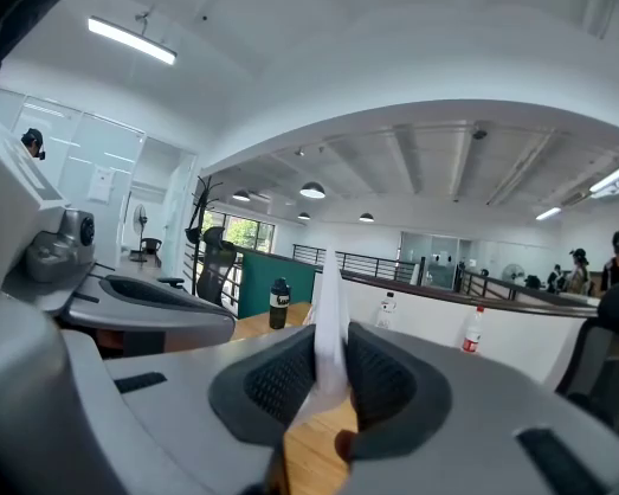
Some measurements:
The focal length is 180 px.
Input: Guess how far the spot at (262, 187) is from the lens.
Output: 5.9 m.
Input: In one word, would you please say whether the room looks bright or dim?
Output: Bright
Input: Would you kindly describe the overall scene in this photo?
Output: This is a wide, curved view of a bright indoor workspace with white walls, ceiling lights and hanging lamps. Grey gripper parts fill the foreground above a wooden surface, with bottles standing beyond them. Further back there are partitions, dark railings, glass panels and a few people.
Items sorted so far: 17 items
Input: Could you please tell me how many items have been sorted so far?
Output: 17 items
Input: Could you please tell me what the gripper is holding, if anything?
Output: The gripper is holding a thin, white, cloth-like or paper-like item between its dark textured pads.
